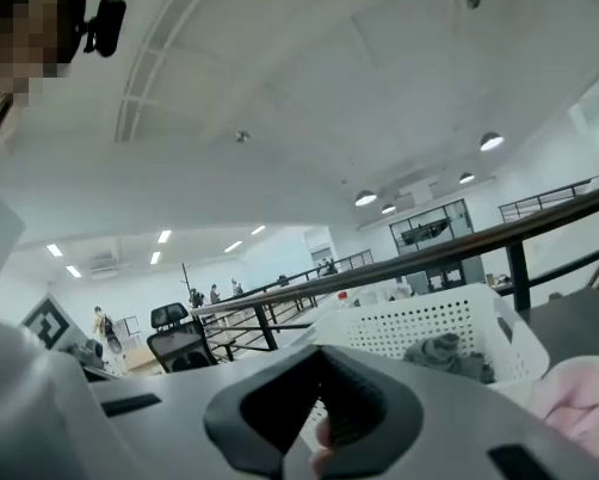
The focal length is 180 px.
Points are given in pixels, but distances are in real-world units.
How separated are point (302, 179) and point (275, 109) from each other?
1.81 metres

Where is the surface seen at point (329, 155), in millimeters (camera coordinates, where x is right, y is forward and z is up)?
(650, 3871, 1907)

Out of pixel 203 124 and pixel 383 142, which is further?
pixel 383 142

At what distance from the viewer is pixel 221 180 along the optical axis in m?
2.87

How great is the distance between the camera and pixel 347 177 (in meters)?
4.72

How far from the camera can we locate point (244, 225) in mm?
3254

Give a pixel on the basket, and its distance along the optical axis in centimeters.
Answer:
[417,326], 29.9 centimeters

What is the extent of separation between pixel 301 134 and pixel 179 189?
2267 mm

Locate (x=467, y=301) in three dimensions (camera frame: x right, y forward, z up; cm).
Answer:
(31.4, 24.3, -11.2)

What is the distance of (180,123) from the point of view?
7.390ft

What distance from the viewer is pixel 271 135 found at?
3.03m

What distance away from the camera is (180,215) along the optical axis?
2446 millimetres

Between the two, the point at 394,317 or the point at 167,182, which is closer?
the point at 394,317

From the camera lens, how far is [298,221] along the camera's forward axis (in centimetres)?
422.4

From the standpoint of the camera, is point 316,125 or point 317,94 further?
point 316,125

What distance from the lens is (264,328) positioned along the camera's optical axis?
1163mm

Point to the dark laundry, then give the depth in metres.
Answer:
(456, 355), 0.217 metres

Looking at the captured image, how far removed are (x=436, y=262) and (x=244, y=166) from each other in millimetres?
3294

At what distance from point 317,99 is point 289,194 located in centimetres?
193.7
